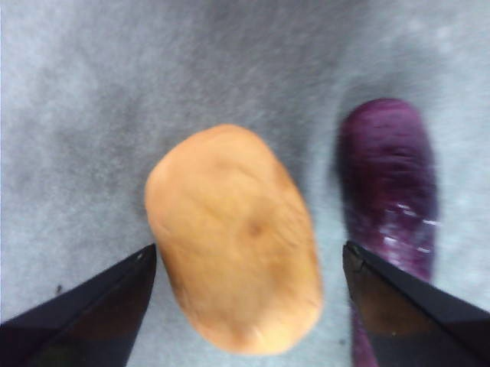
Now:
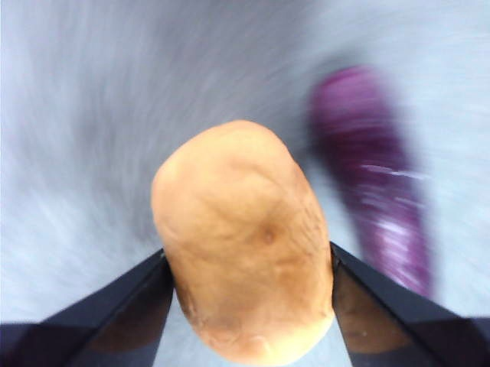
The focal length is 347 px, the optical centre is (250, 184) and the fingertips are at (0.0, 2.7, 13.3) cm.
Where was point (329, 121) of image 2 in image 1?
[356, 149]
